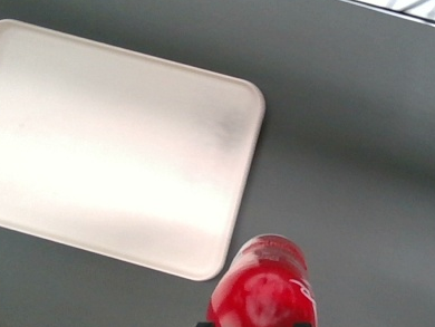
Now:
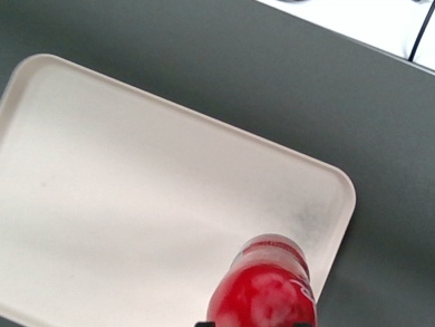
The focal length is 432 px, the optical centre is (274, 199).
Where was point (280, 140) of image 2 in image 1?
[200, 64]
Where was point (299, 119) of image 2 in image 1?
[213, 46]
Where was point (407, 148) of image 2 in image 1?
[302, 58]
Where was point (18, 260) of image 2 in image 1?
[13, 186]
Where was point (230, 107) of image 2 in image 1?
[157, 43]
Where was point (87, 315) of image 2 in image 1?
[71, 220]
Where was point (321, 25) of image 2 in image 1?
out of view
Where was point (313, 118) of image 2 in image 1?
[224, 43]
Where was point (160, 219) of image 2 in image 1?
[115, 139]
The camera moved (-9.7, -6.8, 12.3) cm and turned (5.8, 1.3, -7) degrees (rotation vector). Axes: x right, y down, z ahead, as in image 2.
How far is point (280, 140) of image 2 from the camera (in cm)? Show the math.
Same point in image 1: (200, 64)
Lens distortion: small
With the camera's turn undone = (200, 64) rotated by (-5.8, -1.3, 7) degrees = (206, 102)
Parallax in x = 206 − 280 = -74 px
Pixels from centre = 206 − 274 = -68 px
Depth = (focal length × move right − pixels from centre × move ahead) / parallax = (432 × (-9.7) − (-68) × 12.3) / (-74) = (-4190.4 − (-836.4)) / (-74) = -3354 / (-74) = 45.3 cm
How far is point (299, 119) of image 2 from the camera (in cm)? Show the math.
Same point in image 1: (213, 46)
Lens distortion: small
With the camera's turn undone = (213, 46) rotated by (-5.8, -1.3, 7) degrees = (221, 87)
Parallax in x = 221 − 299 = -78 px
Pixels from centre = 221 − 274 = -53 px
Depth = (focal length × move right − pixels from centre × move ahead) / parallax = (432 × (-9.7) − (-53) × 12.3) / (-78) = (-4190.4 − (-651.9)) / (-78) = -3538.5 / (-78) = 45.4 cm
